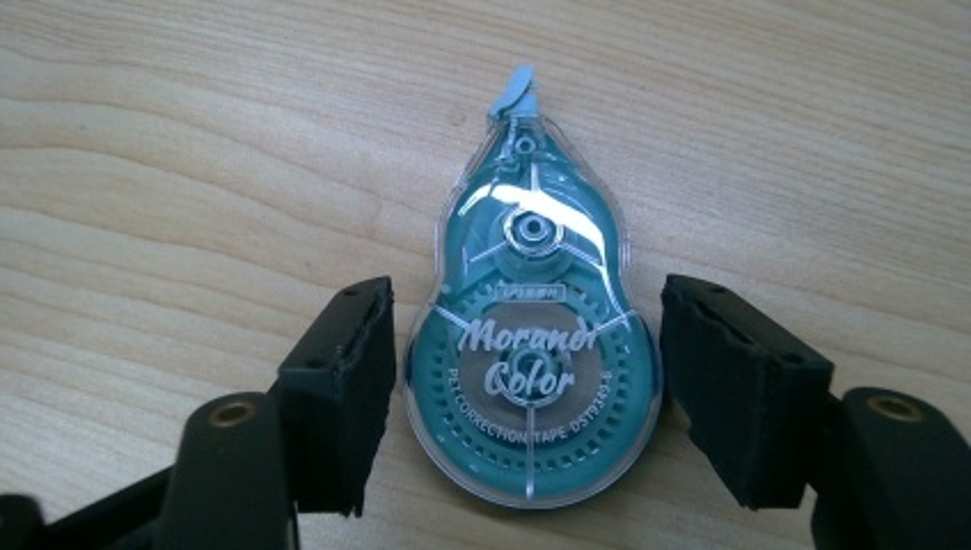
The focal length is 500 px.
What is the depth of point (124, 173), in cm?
12.9
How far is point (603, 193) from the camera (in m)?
0.093
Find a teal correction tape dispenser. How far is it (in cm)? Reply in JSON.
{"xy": [534, 370], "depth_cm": 9.6}
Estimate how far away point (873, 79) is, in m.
0.126
